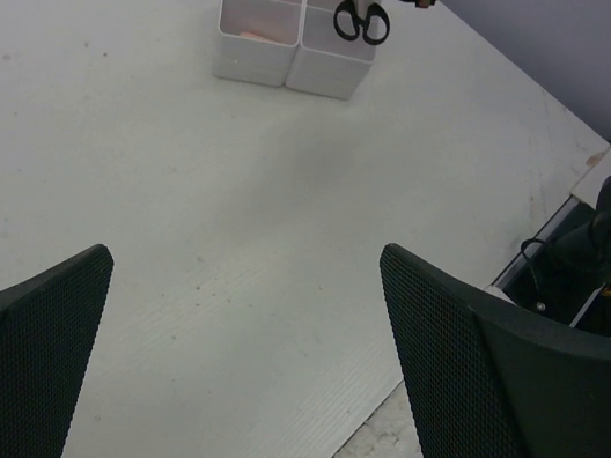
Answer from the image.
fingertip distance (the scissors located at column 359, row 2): 418 mm
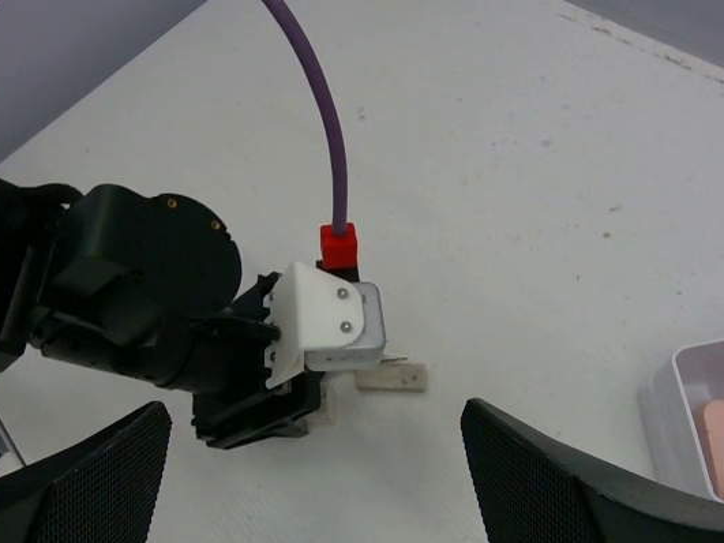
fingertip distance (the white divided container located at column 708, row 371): 325 mm
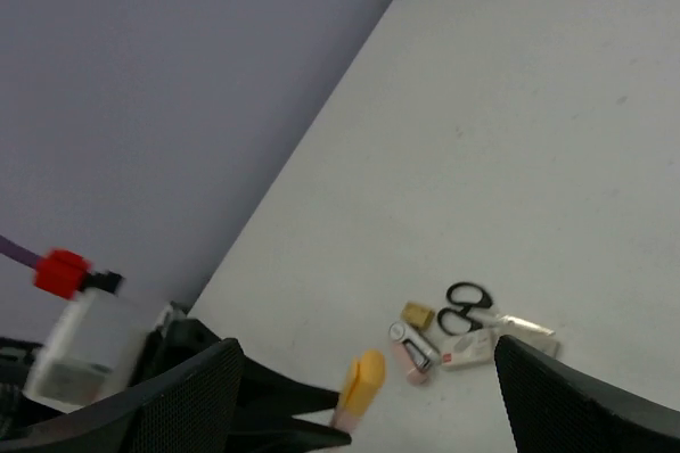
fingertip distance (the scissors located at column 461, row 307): 327 mm
